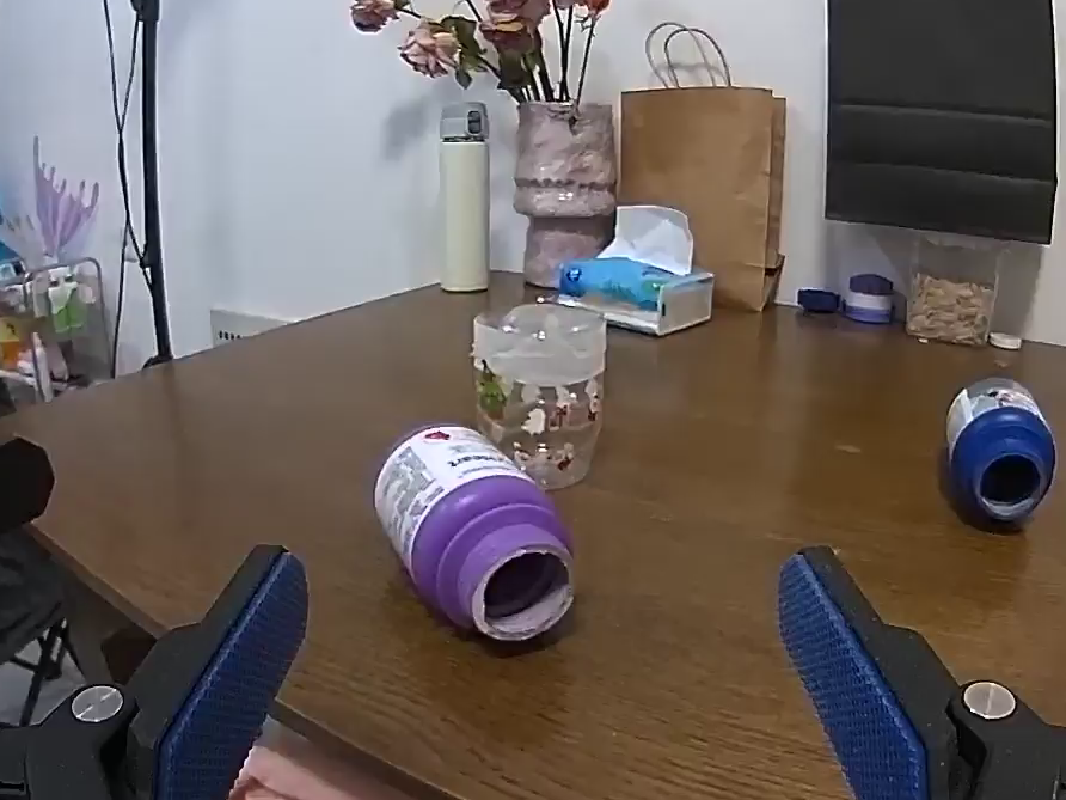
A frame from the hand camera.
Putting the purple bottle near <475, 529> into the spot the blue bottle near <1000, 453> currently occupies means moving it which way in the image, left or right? right
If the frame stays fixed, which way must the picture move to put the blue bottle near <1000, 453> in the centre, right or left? left
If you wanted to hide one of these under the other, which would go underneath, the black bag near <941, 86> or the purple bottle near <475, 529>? the purple bottle
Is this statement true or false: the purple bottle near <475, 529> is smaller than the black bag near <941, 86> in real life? true
